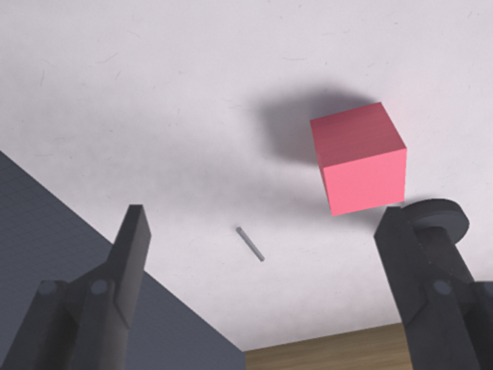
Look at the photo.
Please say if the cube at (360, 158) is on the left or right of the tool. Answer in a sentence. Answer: I'm going with right.
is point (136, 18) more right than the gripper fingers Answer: No
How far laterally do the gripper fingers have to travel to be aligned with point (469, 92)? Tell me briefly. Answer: Should be 176 millimetres right.
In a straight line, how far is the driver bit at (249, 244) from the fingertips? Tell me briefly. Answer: 283 millimetres away.
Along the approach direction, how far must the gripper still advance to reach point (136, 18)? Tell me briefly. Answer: Point (136, 18): 155 millimetres.
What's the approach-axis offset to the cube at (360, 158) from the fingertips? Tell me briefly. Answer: Estimated 104 millimetres.
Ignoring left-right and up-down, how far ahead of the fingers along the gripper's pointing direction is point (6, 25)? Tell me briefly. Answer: Something like 152 millimetres.
